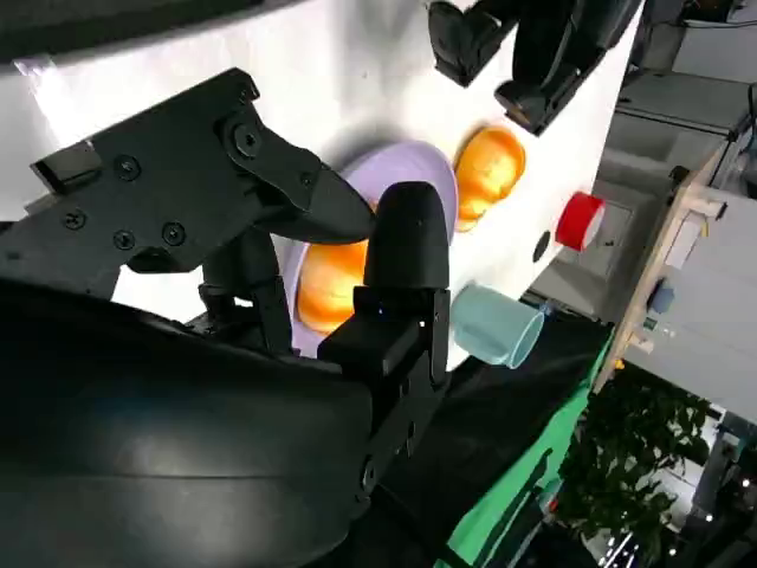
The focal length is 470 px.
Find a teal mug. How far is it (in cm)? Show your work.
Position in the image: (495, 328)
Edges: (479, 358), (506, 297)
Size in pixels = √((506 - 479)² + (358 - 297)²) = 67 px
True size ≈ 8.1 cm
Depth = focal length · true size / size in pixels = 470 · 8.1 / 67 = 56.8 cm
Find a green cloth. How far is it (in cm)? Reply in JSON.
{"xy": [468, 537], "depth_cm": 90.6}
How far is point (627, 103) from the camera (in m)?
2.119
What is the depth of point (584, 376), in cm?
109.8
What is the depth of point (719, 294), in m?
2.014
